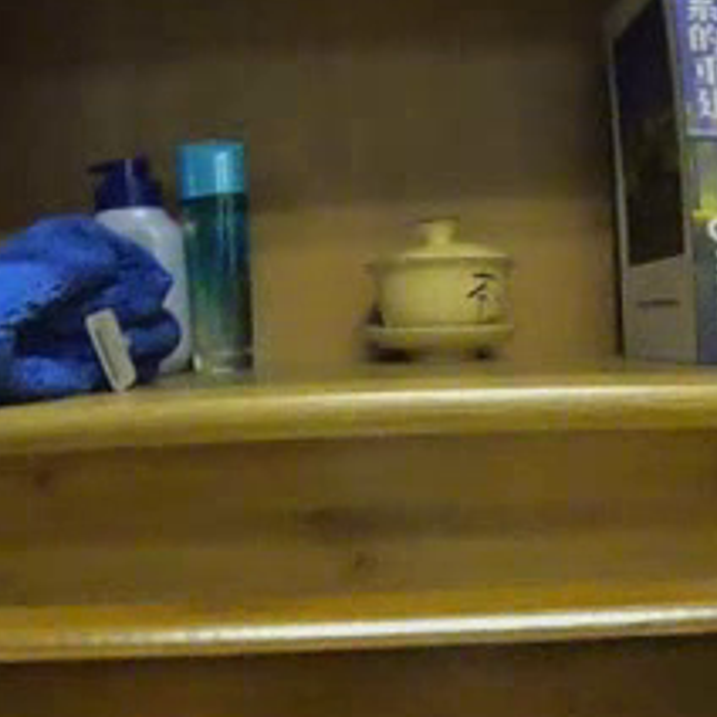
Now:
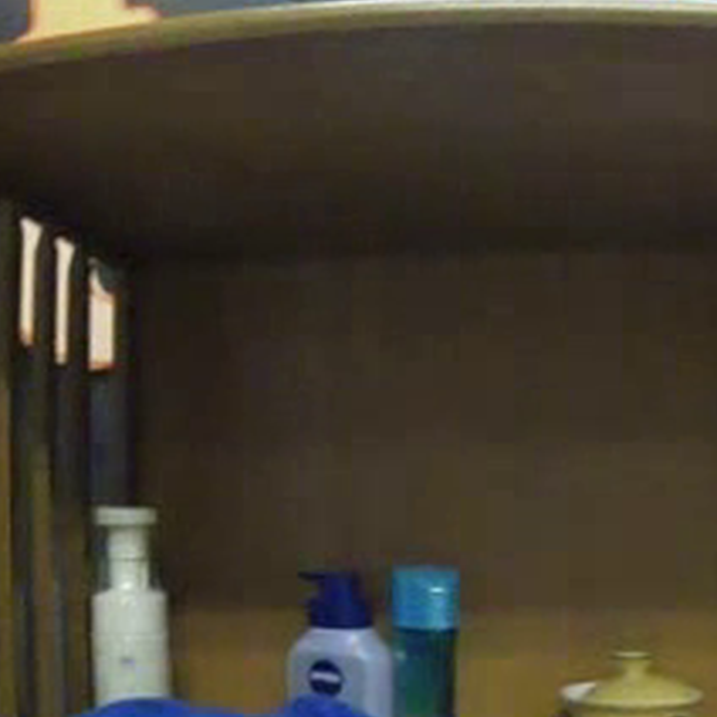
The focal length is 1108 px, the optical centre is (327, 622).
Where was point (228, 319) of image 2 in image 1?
out of view
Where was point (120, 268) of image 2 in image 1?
out of view
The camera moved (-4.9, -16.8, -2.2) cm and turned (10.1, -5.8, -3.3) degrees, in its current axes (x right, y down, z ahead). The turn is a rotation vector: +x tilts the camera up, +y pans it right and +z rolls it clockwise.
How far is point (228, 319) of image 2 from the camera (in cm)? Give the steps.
Same point in image 1: out of view, so can't triangulate
Depth ≈ 73.0 cm
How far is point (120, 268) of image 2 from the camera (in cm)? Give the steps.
Same point in image 1: out of view, so can't triangulate
Depth ≈ 70.9 cm
